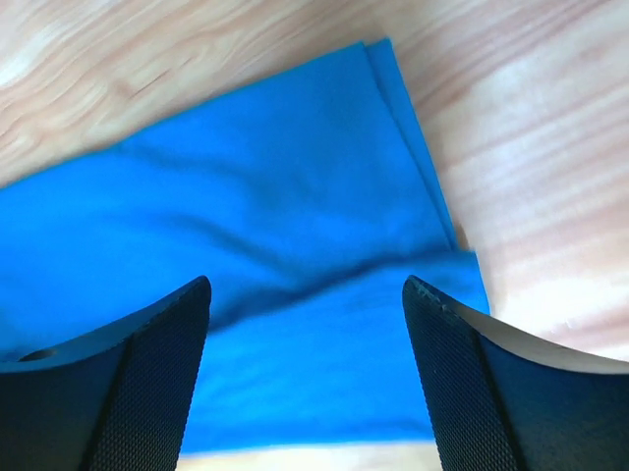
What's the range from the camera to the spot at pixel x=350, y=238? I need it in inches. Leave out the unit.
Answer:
6.4
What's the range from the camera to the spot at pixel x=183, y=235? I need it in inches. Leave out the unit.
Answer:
6.9
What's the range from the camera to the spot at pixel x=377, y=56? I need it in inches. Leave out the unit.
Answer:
5.0
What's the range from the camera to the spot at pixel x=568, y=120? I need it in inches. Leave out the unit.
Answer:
5.1
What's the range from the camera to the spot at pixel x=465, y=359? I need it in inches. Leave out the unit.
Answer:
3.6
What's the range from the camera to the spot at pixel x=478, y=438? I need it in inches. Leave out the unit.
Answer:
3.3
